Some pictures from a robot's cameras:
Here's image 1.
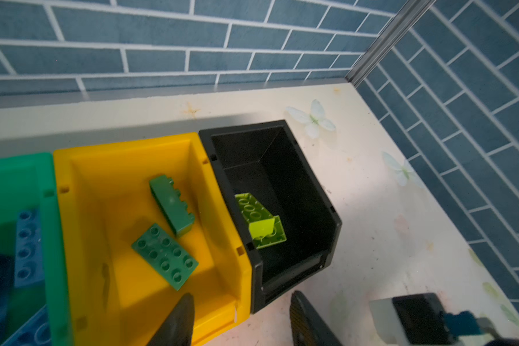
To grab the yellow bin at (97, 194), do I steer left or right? left
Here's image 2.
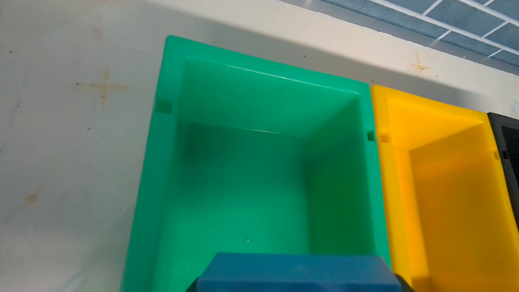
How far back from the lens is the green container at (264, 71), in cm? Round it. approx. 14 centimetres
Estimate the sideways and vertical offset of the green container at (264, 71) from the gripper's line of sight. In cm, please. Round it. 2 centimetres left, then 6 centimetres up
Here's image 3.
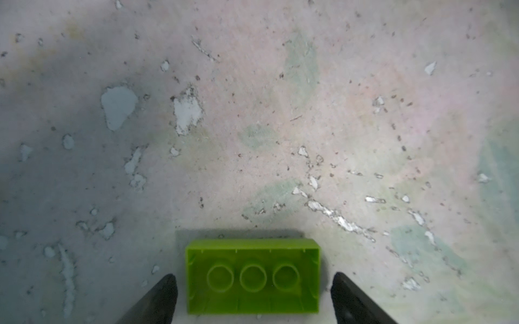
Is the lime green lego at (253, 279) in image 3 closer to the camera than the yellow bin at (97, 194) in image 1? yes
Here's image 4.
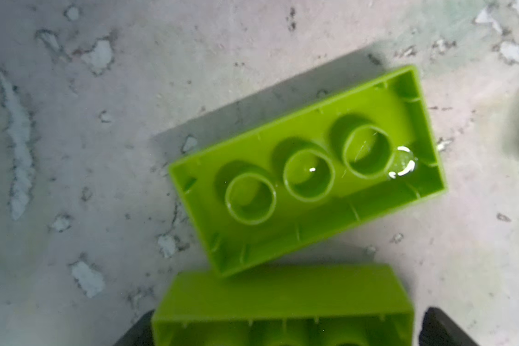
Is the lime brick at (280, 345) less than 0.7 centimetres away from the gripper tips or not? no
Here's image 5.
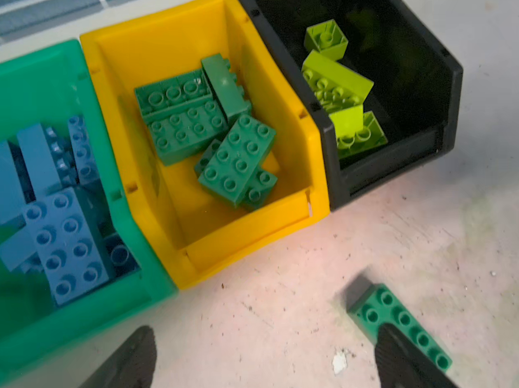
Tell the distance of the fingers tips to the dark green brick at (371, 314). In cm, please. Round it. approx. 14 centimetres
